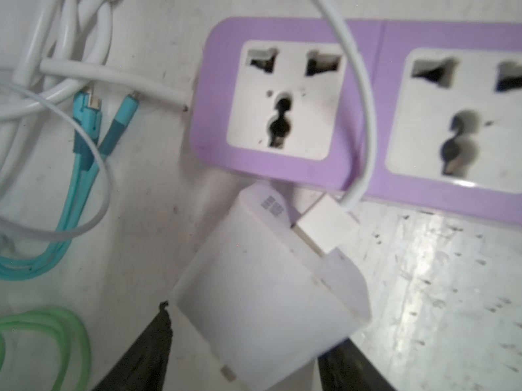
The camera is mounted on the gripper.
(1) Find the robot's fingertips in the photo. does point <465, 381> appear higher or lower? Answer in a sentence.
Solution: In the photo, point <465, 381> appears lower than the robot's fingertips.
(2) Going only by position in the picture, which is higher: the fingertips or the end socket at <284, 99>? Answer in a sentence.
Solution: The end socket at <284, 99> is higher in the picture.
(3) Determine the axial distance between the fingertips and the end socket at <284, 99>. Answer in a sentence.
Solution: In the pointing direction, the distance still to close between the jaws and the end socket at <284, 99> is 20 mm.
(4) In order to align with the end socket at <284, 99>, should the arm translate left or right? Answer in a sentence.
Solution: To reach the end socket at <284, 99>, the hand has to go right.
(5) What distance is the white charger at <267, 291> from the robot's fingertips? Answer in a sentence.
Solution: The straight-line distance between the gripper tips and the white charger at <267, 291> is 37 mm.
